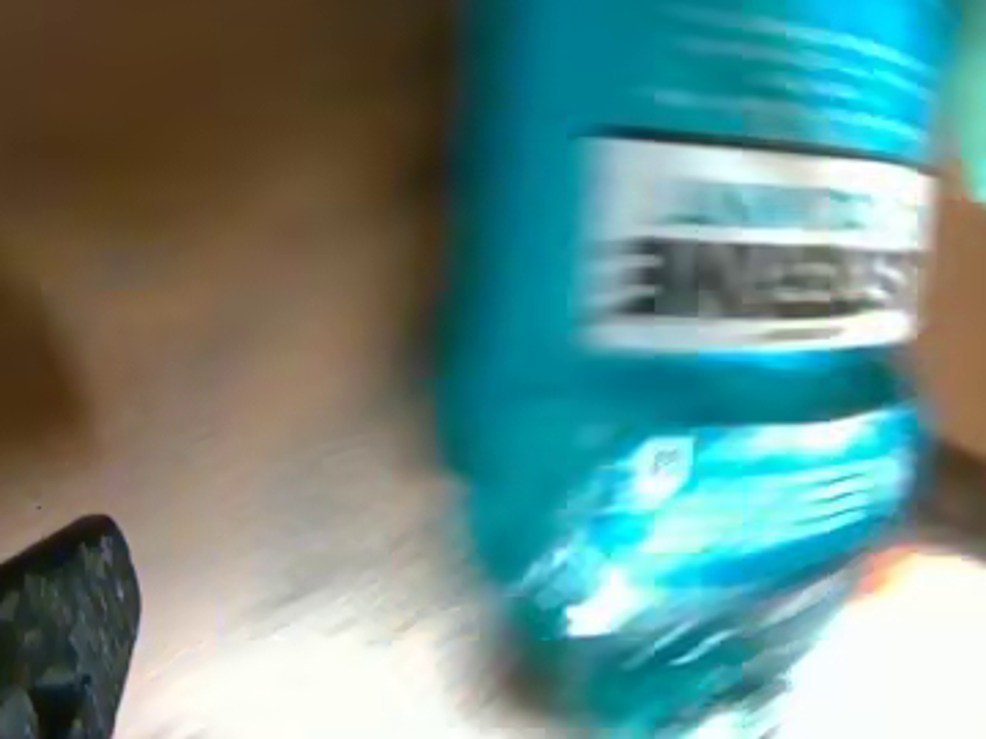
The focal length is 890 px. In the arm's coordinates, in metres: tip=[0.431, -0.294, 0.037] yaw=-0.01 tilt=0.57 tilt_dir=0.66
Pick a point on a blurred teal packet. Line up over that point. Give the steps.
Blurred teal packet: pixel (746, 286)
Spot straight below the gripper: (435, 466)
Offset right in the picture ≈ 0.032 m
Offset up in the picture ≈ 0.029 m
Picture right, in the arm's axes = (cos(yaw), sin(yaw)) = (cos(-0.01), sin(-0.01)) = (1.000, -0.010)
Picture up, in the arm's axes = (-sin(yaw), cos(yaw)) = (0.010, 1.000)
Move = offset right × picture right + offset up × picture up = 0.032 × (1.000, -0.010) + 0.029 × (0.010, 1.000) = (0.032, 0.029) m
Goal = tip + move = (0.431, -0.294) + (0.032, 0.029) = (0.463, -0.265) m
Length of the move = √(0.032² + 0.029²) = 0.043 m
Lined up before the move (within 0.02 m)? 0.043 ≥ 0.02, so no
